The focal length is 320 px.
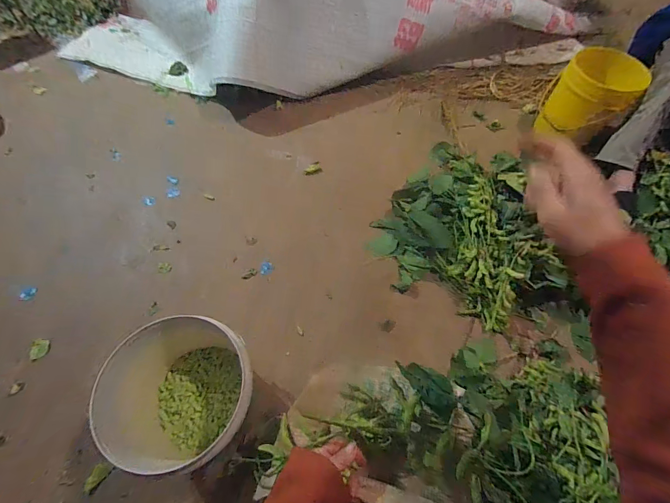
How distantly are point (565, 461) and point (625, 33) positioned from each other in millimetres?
2381

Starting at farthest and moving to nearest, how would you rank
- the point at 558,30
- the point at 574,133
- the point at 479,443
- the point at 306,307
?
the point at 558,30 > the point at 574,133 > the point at 306,307 > the point at 479,443

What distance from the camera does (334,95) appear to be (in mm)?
1397

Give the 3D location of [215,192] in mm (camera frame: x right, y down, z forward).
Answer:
(-409, -202, 1108)

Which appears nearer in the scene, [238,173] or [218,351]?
[218,351]

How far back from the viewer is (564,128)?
48.84 inches

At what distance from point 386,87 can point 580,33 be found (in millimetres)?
1098

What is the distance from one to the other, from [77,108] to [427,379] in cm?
165.3

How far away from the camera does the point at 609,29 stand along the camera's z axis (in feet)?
6.214

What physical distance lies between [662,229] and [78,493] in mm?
1791

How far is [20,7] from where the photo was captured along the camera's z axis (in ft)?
4.888

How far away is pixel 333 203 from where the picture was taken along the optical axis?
1.126 m

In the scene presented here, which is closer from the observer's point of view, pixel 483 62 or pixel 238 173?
pixel 238 173

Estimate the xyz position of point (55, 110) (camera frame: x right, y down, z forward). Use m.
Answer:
(-1.128, -0.569, 1.306)

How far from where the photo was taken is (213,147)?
3.952 feet

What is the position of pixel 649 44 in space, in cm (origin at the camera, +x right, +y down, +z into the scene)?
(129.2, -85.0, 132.8)

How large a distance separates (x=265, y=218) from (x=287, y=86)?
0.624 metres

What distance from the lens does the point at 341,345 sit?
92.8 centimetres

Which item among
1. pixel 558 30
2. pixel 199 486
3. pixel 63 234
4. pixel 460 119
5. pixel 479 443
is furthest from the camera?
pixel 558 30

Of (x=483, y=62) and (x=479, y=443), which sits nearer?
(x=479, y=443)

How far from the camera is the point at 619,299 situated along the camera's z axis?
10.15 inches

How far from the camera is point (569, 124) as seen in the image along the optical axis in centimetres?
121.8

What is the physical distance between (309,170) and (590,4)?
7.413 ft
